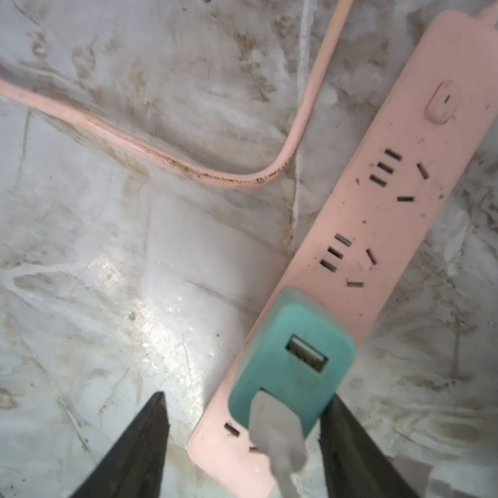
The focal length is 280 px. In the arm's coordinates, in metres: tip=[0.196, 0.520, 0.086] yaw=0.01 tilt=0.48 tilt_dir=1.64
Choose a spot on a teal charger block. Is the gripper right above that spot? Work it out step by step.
Teal charger block: pixel (296, 362)
Where the gripper would land: (245, 406)
Offset right in the picture: about 0.016 m
Offset up in the picture: about 0.017 m
Picture right, in the arm's axes = (cos(yaw), sin(yaw)) = (cos(0.01), sin(0.01)) = (1.000, 0.010)
Picture up, in the arm's axes = (-sin(yaw), cos(yaw)) = (-0.010, 1.000)
Move = offset right * picture right + offset up * picture up = 0.016 * (1.000, 0.010) + 0.017 * (-0.010, 1.000) = (0.016, 0.017) m
Target = tip + move = (0.196, 0.520) + (0.016, 0.017) = (0.212, 0.537) m
Distance to move = sqrt(0.016^2 + 0.017^2) = 0.023 m
Lined up (within 0.02 m)? 0.023 >= 0.02, so no
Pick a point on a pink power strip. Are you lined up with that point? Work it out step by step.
Pink power strip: pixel (453, 87)
Where the gripper would land: (245, 406)
Offset right in the picture: about 0.091 m
Offset up in the picture: about 0.119 m
Picture right, in the arm's axes = (cos(yaw), sin(yaw)) = (cos(0.01), sin(0.01)) = (1.000, 0.010)
Picture up, in the arm's axes = (-sin(yaw), cos(yaw)) = (-0.010, 1.000)
Move = offset right * picture right + offset up * picture up = 0.091 * (1.000, 0.010) + 0.119 * (-0.010, 1.000) = (0.090, 0.120) m
Target = tip + move = (0.196, 0.520) + (0.090, 0.120) = (0.286, 0.640) m
Distance to move = sqrt(0.090^2 + 0.120^2) = 0.150 m
Lined up (within 0.02 m)? 0.150 >= 0.02, so no
